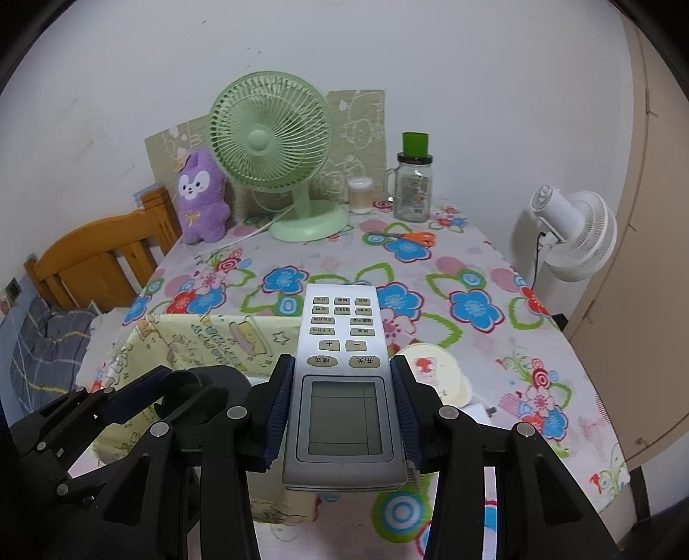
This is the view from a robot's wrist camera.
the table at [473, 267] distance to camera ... 39.9cm
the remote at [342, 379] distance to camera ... 10.7cm
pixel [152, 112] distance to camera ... 40.1cm
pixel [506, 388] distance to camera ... 23.7cm
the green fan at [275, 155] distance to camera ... 35.5cm
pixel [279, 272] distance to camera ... 42.3cm
